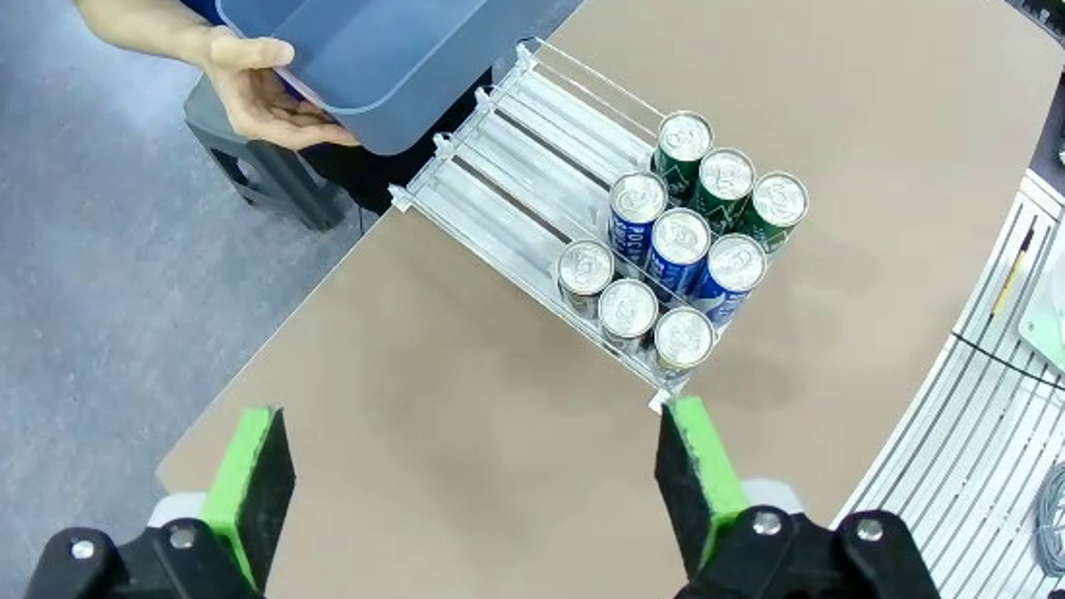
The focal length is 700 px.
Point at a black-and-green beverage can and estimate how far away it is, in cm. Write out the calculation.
Location: (725, 183)
Opposite edges: (697, 178), (744, 202)
Apparent span = √((744 − 697)² + (202 − 178)²) = 53 px
Actual span ≈ 4.8 cm
Depth = focal length × actual span / apparent span = 700 × 4.8 / 53 = 63.4 cm
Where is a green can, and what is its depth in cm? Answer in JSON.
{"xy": [775, 208], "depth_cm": 57.9}
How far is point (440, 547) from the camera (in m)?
0.650
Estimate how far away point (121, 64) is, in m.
2.187
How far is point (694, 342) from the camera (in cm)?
56.7
